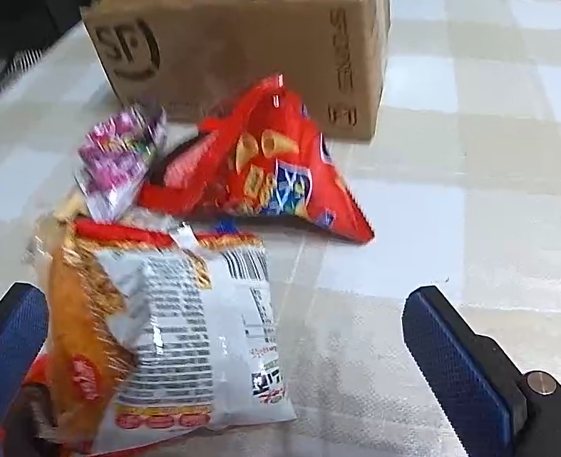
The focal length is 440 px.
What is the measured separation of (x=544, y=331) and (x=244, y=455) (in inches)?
5.61

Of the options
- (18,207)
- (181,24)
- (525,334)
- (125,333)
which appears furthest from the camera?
(18,207)

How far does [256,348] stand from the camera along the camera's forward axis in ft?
0.49

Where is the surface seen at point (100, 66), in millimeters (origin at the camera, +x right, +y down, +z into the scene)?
(-199, -178, 433)

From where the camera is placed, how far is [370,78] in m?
0.24

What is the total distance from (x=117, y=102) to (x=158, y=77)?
0.10 meters

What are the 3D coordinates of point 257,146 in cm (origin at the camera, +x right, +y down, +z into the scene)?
(-1.0, -3.8, 20.2)

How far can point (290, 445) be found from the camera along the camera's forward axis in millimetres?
165

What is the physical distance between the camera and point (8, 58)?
6.083 feet

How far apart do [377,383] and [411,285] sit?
0.05 meters

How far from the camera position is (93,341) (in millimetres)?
164

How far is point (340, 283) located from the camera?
21.3cm

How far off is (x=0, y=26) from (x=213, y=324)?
91.12 inches

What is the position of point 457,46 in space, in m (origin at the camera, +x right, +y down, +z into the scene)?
(0.158, -0.149, 0.333)

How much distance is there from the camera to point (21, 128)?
37.8cm

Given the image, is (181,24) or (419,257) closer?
(419,257)

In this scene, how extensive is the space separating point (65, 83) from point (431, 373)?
0.47m

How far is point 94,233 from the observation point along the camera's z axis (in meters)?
0.15

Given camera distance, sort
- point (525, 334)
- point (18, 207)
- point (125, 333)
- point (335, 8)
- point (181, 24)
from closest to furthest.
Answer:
point (125, 333) → point (525, 334) → point (335, 8) → point (181, 24) → point (18, 207)

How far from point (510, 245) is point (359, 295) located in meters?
0.08

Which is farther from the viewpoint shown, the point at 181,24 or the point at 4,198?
the point at 4,198

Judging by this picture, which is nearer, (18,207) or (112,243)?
(112,243)

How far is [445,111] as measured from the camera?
28.1 centimetres
